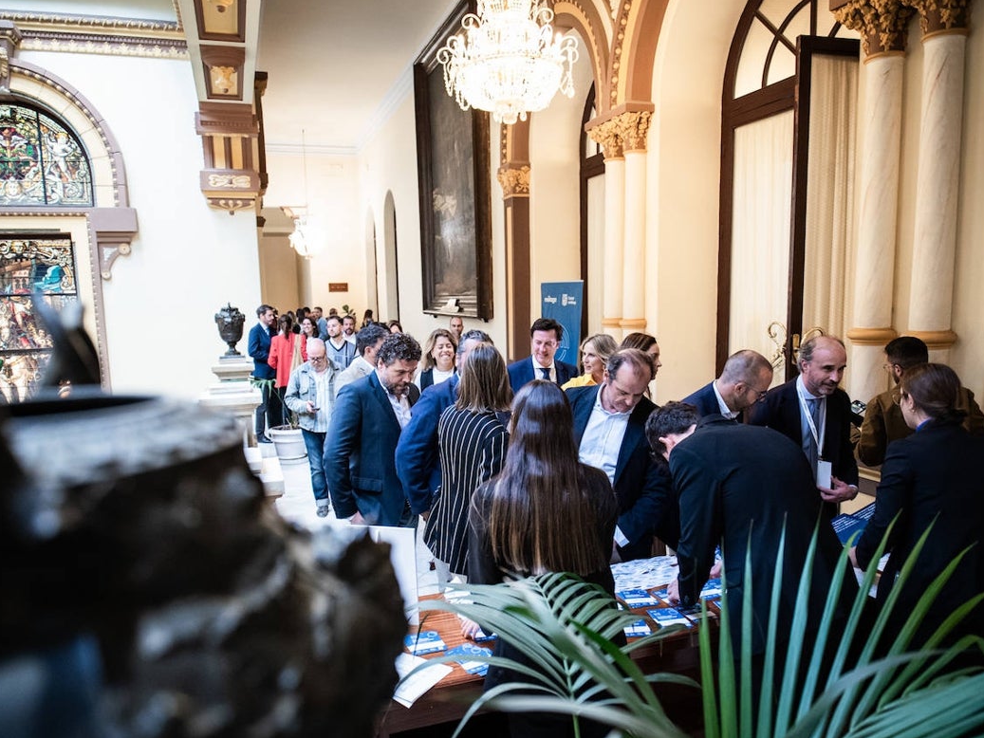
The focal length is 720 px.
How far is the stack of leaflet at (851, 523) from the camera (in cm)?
328.1
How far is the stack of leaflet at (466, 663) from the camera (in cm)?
240.2
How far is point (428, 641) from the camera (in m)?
2.510
